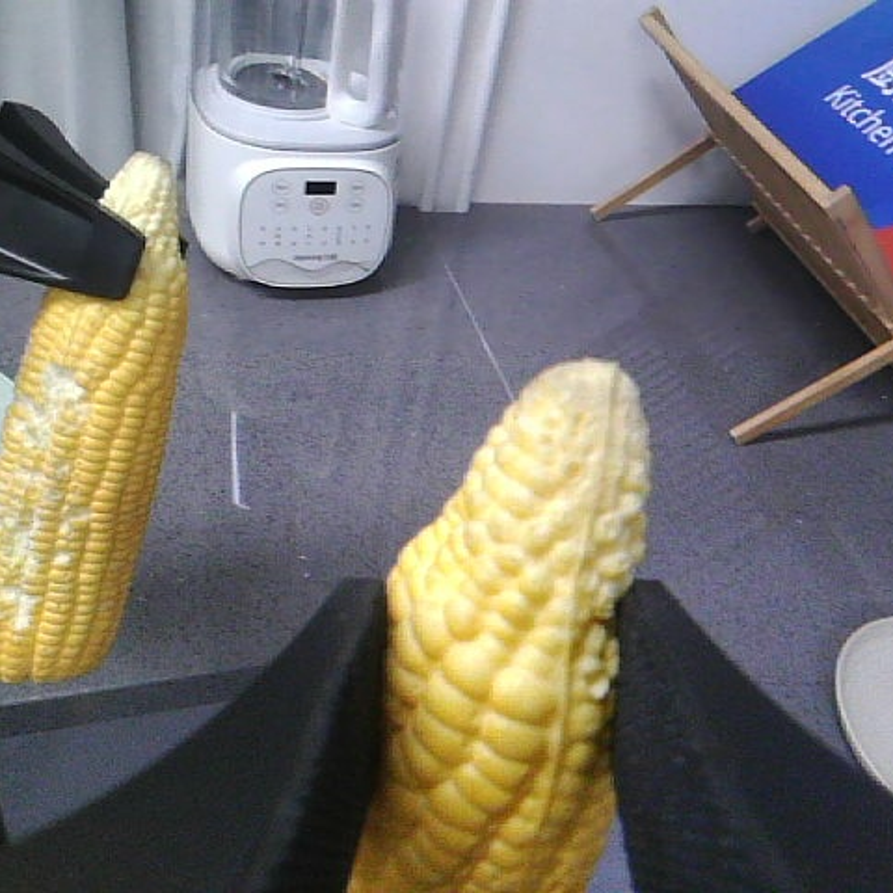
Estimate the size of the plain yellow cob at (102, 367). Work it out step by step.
Actual size ~ 17.5 cm
Edge pixels: (20, 679), (157, 159)
Size in the image = sqrt((157 - 20)**2 + (679 - 159)**2) = 538 px
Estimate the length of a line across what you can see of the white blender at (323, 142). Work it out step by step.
Actual size ~ 19.8 cm
Edge pixels: (189, 137), (397, 146)
Size in the image = sqrt((397 - 189)**2 + (146 - 137)**2) = 208 px
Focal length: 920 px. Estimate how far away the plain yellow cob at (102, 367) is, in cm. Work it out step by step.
Depth = focal length * actual size / size in the image = 920 * 17.5 / 538 = 29.9 cm
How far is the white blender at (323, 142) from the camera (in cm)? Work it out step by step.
Depth = focal length * actual size / size in the image = 920 * 19.8 / 208 = 87.6 cm
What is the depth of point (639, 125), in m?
1.17
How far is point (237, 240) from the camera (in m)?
0.89
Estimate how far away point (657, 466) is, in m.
0.85
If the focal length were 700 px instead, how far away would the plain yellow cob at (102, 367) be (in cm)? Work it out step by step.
Depth = focal length * actual size / size in the image = 700 * 17.5 / 538 = 22.8 cm
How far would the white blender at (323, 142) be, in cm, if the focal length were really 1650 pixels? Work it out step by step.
Depth = focal length * actual size / size in the image = 1650 * 19.8 / 208 = 157.1 cm
